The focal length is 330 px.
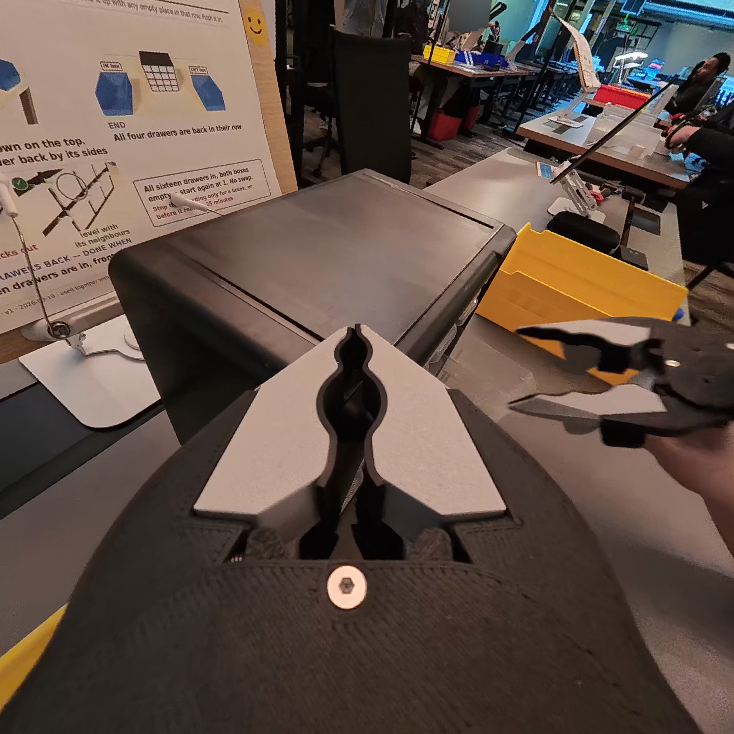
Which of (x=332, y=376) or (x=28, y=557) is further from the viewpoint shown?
(x=28, y=557)

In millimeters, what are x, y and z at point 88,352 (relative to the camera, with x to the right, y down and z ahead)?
(-310, -15, 355)

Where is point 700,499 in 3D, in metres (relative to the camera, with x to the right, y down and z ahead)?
(0.394, 0.157, 0.409)

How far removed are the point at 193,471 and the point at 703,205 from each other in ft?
7.561

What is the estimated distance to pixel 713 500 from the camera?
0.914 ft

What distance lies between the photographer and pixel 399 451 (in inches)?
3.06

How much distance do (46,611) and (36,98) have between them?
1.095 feet

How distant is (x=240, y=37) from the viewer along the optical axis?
26.9 centimetres

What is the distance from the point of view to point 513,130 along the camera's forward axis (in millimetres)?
4901

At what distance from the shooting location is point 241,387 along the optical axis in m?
0.160

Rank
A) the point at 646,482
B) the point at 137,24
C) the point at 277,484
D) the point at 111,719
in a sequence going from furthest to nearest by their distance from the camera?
the point at 646,482, the point at 137,24, the point at 277,484, the point at 111,719

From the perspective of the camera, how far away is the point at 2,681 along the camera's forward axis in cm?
14.2

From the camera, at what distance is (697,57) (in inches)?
175.54

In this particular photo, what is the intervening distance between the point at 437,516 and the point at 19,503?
365 millimetres

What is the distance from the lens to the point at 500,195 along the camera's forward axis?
1.119 m

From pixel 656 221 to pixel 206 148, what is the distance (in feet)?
5.212

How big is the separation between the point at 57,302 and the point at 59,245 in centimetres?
3.8

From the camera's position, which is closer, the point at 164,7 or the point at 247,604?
the point at 247,604

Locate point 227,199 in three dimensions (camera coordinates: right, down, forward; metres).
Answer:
(-0.132, -0.156, 0.300)

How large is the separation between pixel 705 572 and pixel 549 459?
16.6 cm

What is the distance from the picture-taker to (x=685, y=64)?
4521mm

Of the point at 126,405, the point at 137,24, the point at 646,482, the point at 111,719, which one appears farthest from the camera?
the point at 646,482

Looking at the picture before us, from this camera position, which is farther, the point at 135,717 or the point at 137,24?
the point at 137,24
